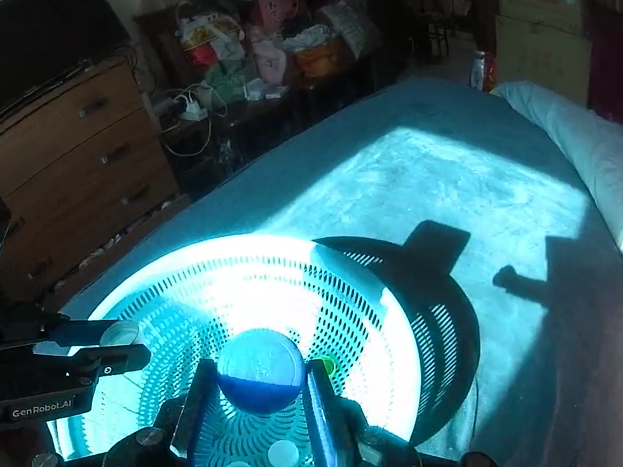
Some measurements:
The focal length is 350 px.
Operator: Sliding the wooden dresser straight sideways out of the frame, which way is the shorter trip, left or right?
Robot: left
Operator: Seen from the camera, does reaching the wooden dresser from its right put the hand between the blue bottle cap at (261, 370) and the wooden dresser?
Robot: yes
Operator: Rejecting the object shown lower in the frame, which of the wooden dresser or the blue bottle cap at (261, 370) would be chosen?
Robot: the wooden dresser
Operator: If depth keying removed only the more distant of the blue bottle cap at (261, 370) and the wooden dresser, would the wooden dresser disappear from the picture?
Robot: yes
